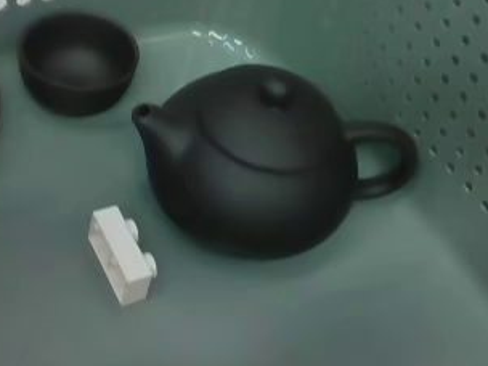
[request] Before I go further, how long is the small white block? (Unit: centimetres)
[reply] ~3.7 centimetres
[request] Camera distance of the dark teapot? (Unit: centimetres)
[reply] ~35.8 centimetres
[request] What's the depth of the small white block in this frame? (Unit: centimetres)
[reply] ~34.9 centimetres
